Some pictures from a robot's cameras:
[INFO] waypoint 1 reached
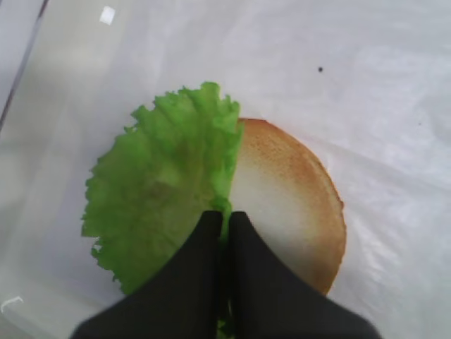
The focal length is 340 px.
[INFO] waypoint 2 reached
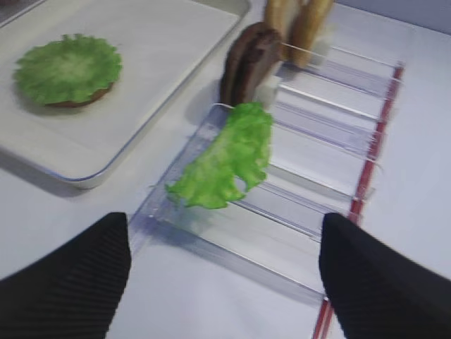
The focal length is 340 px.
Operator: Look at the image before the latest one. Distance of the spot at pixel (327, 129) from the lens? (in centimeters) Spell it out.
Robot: Sixteen centimetres.
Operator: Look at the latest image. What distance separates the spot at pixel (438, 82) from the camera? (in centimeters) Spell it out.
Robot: Forty-five centimetres.
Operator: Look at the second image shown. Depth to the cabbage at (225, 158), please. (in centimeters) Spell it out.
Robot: Twenty-seven centimetres.
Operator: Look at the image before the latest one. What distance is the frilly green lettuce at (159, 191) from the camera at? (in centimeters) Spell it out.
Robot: Fifteen centimetres.
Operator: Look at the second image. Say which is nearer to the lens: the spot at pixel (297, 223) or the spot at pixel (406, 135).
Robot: The spot at pixel (297, 223).
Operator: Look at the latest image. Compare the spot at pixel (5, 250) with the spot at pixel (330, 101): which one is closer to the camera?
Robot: The spot at pixel (5, 250).
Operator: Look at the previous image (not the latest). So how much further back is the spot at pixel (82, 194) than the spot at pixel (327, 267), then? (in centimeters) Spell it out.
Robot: Four centimetres.
